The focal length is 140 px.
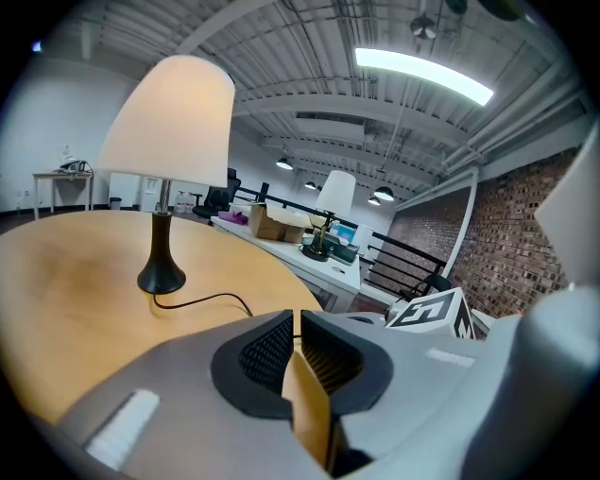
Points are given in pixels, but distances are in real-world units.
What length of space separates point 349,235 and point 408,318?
46.52 inches

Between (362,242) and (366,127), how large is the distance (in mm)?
2604

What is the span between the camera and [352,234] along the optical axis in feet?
4.04

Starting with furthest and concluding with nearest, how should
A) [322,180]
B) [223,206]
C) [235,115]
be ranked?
1. [322,180]
2. [235,115]
3. [223,206]

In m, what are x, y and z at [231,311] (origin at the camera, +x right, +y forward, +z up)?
(-0.124, 0.226, -0.129)

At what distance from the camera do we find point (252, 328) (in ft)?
0.26

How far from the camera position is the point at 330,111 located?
185.7 cm

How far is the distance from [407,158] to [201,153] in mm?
4040

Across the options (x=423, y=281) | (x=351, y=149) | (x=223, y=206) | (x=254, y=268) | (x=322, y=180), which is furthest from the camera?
(x=322, y=180)

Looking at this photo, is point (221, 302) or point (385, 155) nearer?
point (221, 302)

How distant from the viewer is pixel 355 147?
327.5 cm

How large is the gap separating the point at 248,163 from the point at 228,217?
14.718 feet

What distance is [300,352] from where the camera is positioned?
19.2 centimetres

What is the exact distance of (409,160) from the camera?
264.2 cm

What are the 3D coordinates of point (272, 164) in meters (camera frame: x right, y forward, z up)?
(-1.083, 5.216, 2.992)

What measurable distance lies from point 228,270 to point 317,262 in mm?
361

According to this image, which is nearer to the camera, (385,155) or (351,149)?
(385,155)

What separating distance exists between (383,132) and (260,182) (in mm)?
4268

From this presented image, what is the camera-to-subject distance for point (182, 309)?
0.593 feet

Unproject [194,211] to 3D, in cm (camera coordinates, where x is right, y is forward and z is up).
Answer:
(-143.0, 164.5, 39.0)

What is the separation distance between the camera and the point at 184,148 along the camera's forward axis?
114mm

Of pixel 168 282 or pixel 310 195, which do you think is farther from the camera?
pixel 310 195

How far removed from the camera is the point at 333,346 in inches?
2.92
